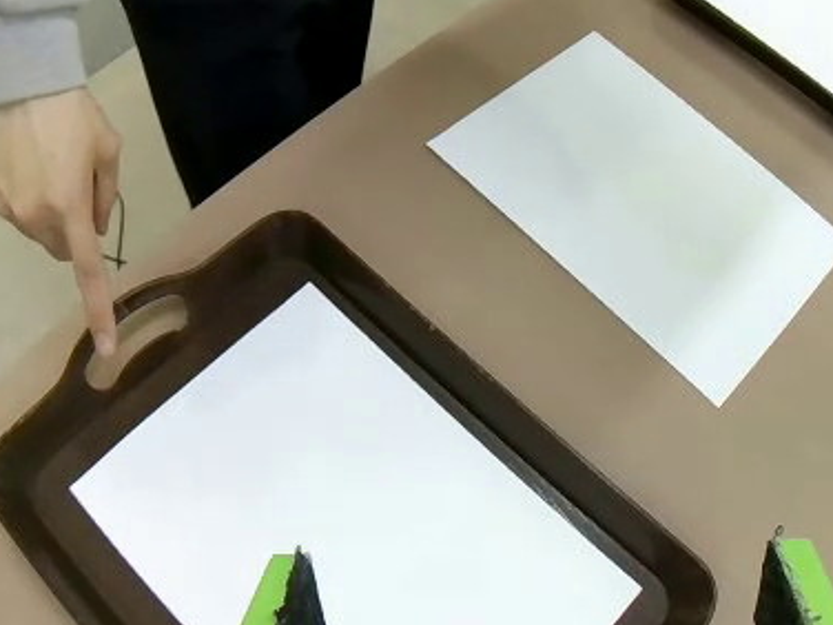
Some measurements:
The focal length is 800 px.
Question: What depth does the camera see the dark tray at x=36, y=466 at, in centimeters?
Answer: 44.1cm

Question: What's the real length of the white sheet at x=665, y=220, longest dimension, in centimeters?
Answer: 29.3cm

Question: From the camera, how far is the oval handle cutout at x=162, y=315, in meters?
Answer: 0.500m

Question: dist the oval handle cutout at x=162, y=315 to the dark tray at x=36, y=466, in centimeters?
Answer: 13.3cm

